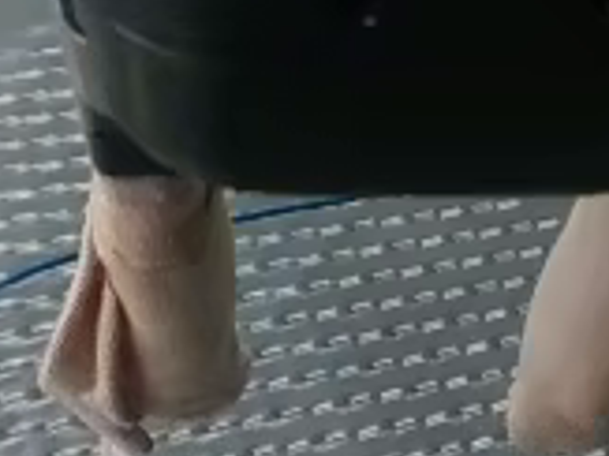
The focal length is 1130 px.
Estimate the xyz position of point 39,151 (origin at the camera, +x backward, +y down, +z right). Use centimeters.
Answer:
(-50.0, -3.3, -11.5)

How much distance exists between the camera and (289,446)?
42.1 centimetres

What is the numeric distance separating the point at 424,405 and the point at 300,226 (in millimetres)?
100

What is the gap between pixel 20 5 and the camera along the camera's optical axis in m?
0.557

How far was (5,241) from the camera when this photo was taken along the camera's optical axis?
0.465m

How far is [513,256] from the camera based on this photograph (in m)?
0.495

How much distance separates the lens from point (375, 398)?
0.439 metres

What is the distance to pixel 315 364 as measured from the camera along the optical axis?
1.462 ft

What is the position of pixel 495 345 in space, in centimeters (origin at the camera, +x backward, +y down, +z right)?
(-46.3, 4.8, 7.8)

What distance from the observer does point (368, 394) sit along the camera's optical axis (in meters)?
0.440

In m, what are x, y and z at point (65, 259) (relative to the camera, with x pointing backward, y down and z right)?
(-0.463, 0.013, -0.097)

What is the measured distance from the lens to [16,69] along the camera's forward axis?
530 millimetres

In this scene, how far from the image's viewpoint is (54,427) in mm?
413
